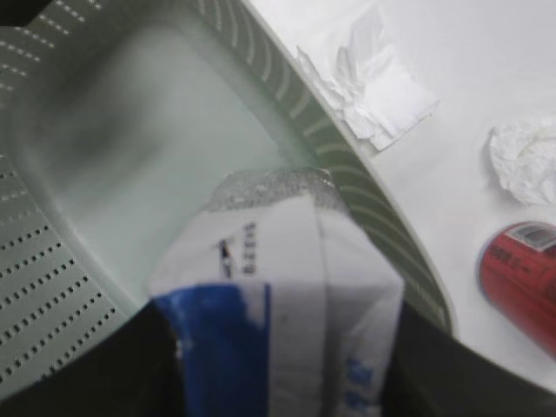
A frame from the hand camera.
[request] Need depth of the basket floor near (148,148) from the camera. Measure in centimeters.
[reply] 22.2cm
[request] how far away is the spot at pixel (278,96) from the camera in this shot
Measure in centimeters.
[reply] 21.0cm
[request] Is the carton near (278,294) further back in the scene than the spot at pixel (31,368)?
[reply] no
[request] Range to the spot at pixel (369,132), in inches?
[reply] 8.4in
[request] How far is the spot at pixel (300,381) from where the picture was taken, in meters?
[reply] 0.072m
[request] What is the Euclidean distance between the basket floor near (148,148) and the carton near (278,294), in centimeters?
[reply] 17.4cm
